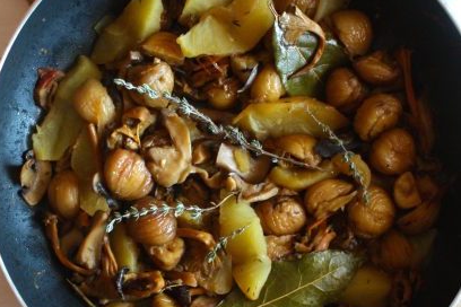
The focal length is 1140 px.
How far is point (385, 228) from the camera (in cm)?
54.5
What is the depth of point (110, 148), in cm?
54.3
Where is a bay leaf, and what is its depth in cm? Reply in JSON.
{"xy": [284, 296], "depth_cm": 54.5}
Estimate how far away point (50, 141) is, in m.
0.564
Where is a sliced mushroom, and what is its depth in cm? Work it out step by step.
Position in the image: (171, 155)
Edge pixels: (166, 186), (177, 115)
Size in pixels = √((177 − 166)² + (186 − 115)²) = 72 px
Actual size ≈ 3.4 cm
Depth = focal length × actual size / size in pixels = 1140 × 3.4 / 72 = 53.8 cm
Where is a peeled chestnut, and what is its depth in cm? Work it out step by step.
Position in the image: (371, 213)
Edge pixels: (358, 236), (383, 190)
Size in pixels = √((383 − 358)² + (236 − 190)²) = 52 px
Actual size ≈ 2.5 cm
Depth = focal length × actual size / size in pixels = 1140 × 2.5 / 52 = 54.8 cm
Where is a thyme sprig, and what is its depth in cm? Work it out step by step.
Position in the image: (210, 124)
Edge pixels: (118, 77), (316, 167)
Size in pixels = √((316 − 118)² + (167 − 77)²) = 217 px
Actual size ≈ 10.3 cm
Depth = focal length × actual size / size in pixels = 1140 × 10.3 / 217 = 54.1 cm
